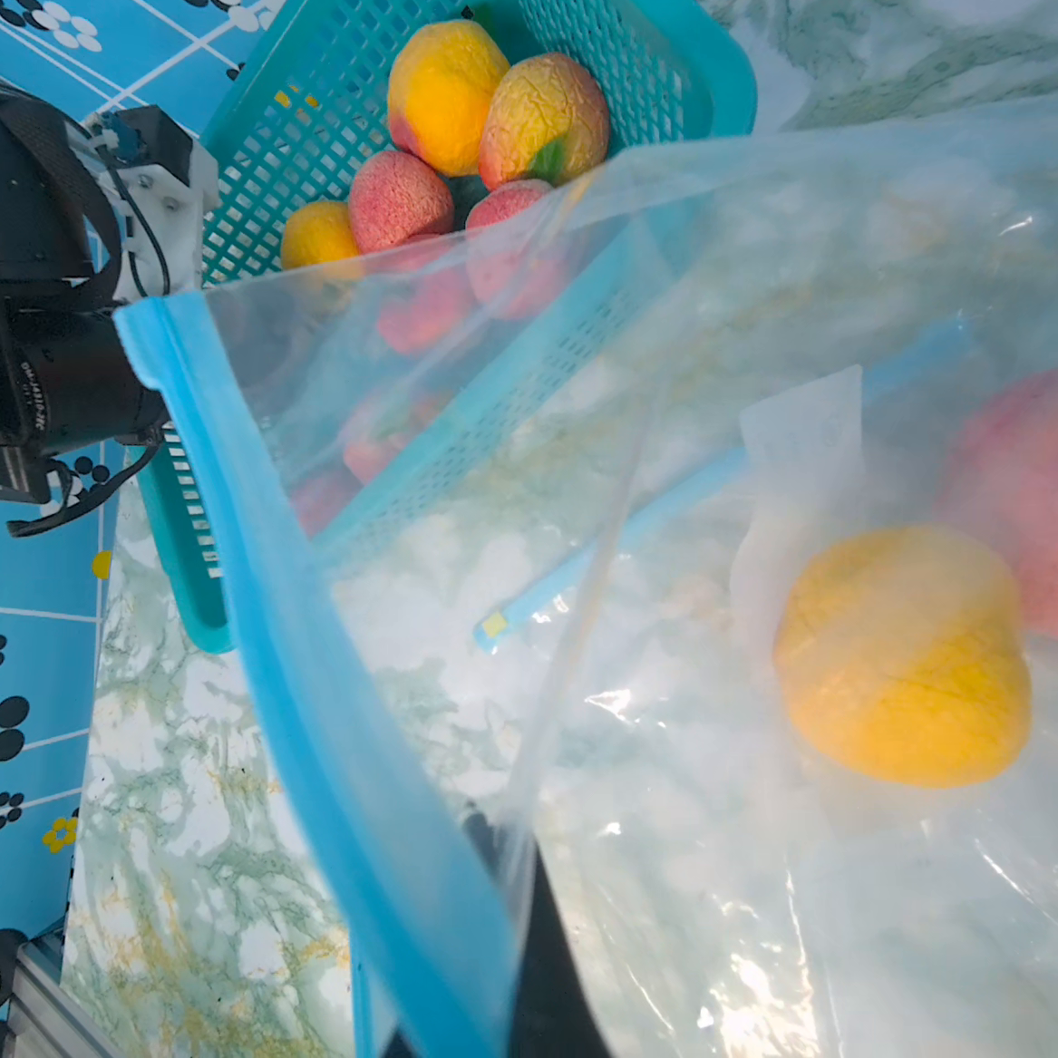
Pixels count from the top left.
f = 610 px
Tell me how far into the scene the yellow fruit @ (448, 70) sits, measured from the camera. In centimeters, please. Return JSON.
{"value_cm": 32.7}
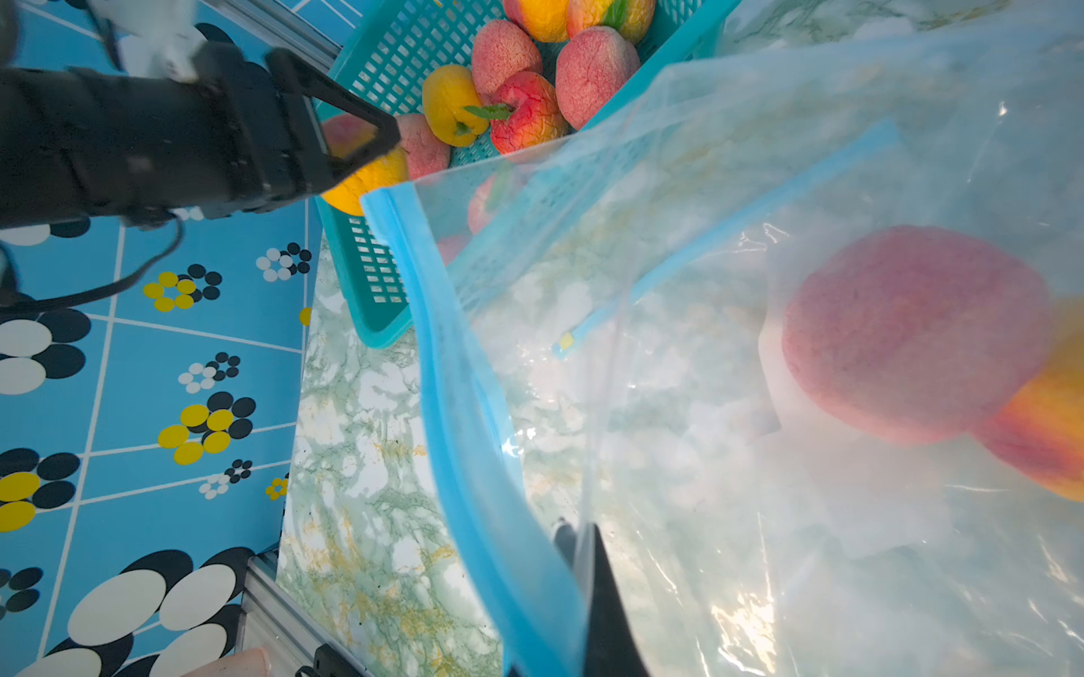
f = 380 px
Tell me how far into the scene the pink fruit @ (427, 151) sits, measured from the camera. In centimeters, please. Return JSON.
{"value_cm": 38.6}
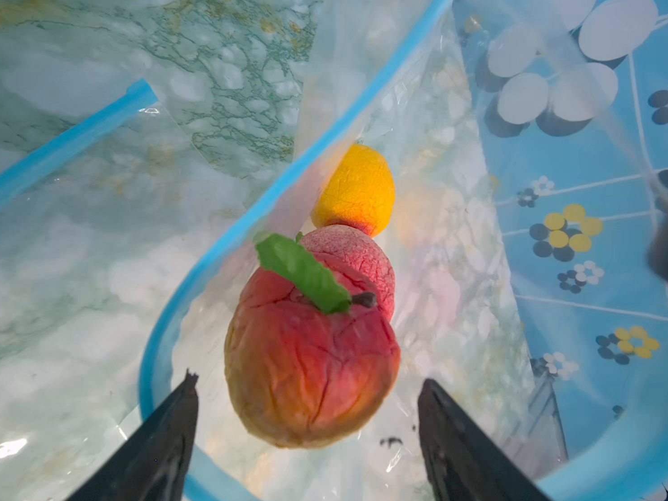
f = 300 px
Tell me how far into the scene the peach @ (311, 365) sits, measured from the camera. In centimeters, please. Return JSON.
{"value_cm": 9.8}
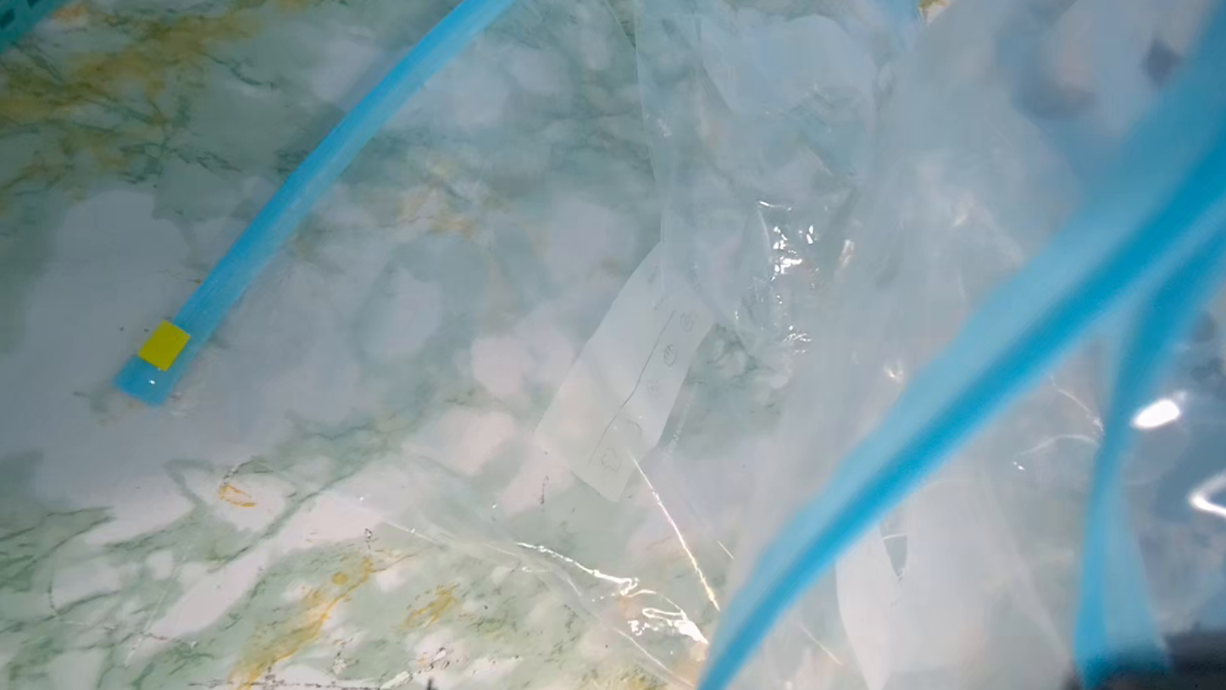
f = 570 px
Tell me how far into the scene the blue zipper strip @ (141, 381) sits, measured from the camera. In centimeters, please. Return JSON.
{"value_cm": 19.3}
